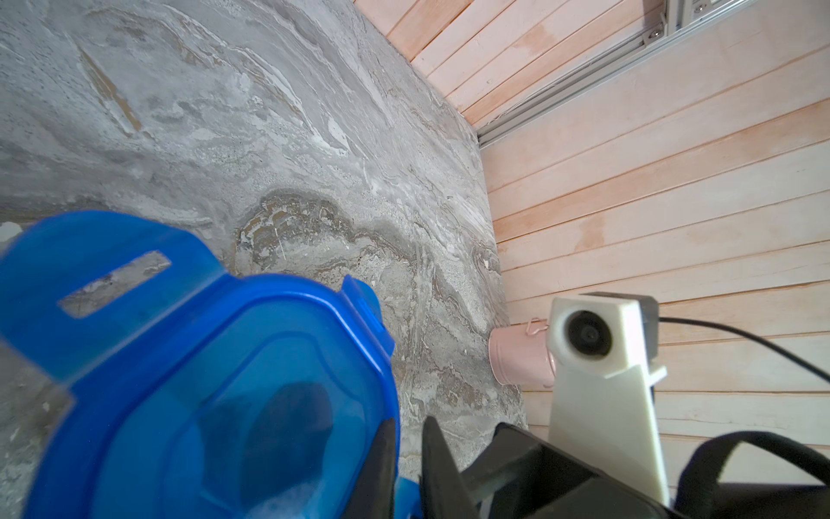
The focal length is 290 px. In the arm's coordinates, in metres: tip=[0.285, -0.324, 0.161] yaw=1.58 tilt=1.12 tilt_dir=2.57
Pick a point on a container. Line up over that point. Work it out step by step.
Container: at (520, 355)
Going straight down, the gripper lands at: (229, 411)
Error right in the image: about 0.376 m
Error up in the image: about 0.058 m
Image right, in the arm's axes = (cos(yaw), sin(yaw)) = (cos(1.58), sin(1.58)) = (-0.009, 1.000)
Image up, in the arm's axes = (-sin(yaw), cos(yaw)) = (-1.000, -0.009)
Move = error right * image right + error up * image up = 0.376 * (-0.009, 1.000) + 0.058 * (-1.000, -0.009) = (-0.061, 0.375) m
Target = tip + move = (0.285, -0.324) + (-0.061, 0.375) = (0.224, 0.051) m
Length of the move = sqrt((-0.061)^2 + 0.375^2) = 0.380 m
Lined up already (within 0.02 m)? 0.380 >= 0.02, so no
